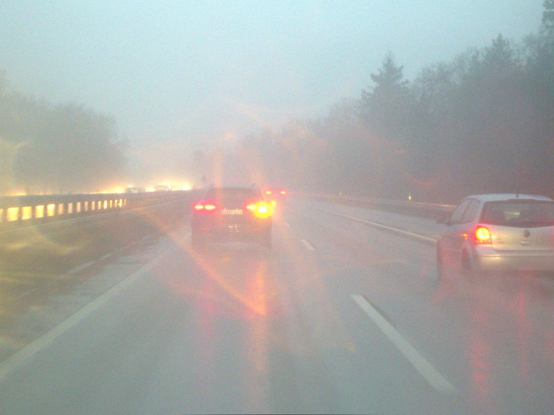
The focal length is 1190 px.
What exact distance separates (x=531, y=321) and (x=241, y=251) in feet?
35.1

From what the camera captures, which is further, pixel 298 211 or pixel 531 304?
pixel 298 211

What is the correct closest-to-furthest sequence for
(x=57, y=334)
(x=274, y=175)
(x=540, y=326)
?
(x=57, y=334) → (x=540, y=326) → (x=274, y=175)

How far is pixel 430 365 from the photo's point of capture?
10.2 m

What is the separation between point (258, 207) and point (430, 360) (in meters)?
15.8

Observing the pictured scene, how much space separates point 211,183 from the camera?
25.8 metres

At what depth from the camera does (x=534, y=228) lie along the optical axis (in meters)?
16.1

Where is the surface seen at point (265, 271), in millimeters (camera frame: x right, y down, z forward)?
(-248, 1389, 25884)

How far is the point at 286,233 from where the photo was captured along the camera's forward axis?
85.1ft

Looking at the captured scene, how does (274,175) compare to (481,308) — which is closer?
(481,308)

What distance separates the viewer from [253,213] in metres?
25.9

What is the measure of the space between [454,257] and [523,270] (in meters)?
0.95

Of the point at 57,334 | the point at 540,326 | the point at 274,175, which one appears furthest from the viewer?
the point at 274,175

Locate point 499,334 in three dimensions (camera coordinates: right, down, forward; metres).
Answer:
(3.04, 1.73, 16.25)

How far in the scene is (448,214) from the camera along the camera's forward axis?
16310 millimetres

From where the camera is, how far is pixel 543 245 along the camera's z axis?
16.1 m

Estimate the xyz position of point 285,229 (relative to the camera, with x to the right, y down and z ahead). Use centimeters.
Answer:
(19, 47, 2589)

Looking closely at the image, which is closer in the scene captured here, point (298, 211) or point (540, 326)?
point (540, 326)

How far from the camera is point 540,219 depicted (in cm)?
1609

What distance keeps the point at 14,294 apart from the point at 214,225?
1255 centimetres

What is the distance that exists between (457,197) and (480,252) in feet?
2.73

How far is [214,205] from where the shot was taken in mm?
25895

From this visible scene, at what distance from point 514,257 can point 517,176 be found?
3.61 feet
